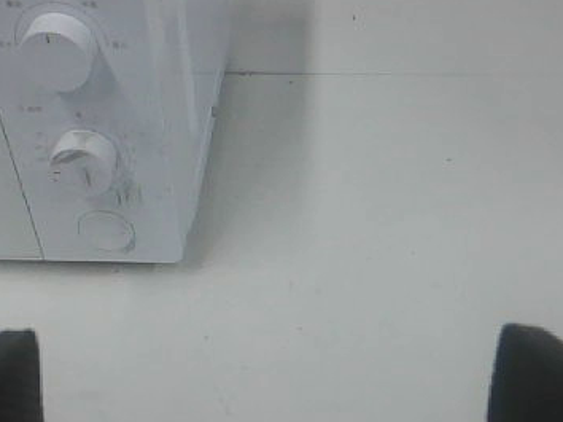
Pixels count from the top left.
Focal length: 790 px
In this image, the depth of the tabletop at pixel (441, 74) is roughly 70 centimetres.
The camera is separated from the spot at pixel (94, 62) by 41 centimetres.
The z-distance from the camera to the spot at pixel (255, 378) is 47 centimetres.
Depth comparison of the spot at pixel (232, 376) and the spot at pixel (260, 105): the farther is the spot at pixel (260, 105).
In this photo, of the spot at pixel (525, 346) and the spot at pixel (474, 35), the more distant one is the spot at pixel (474, 35).
Along the camera's viewing axis, the spot at pixel (240, 18) is 77 centimetres out.
The distance separating the spot at pixel (232, 376) and the tabletop at pixel (441, 74) is roughly 35 centimetres.
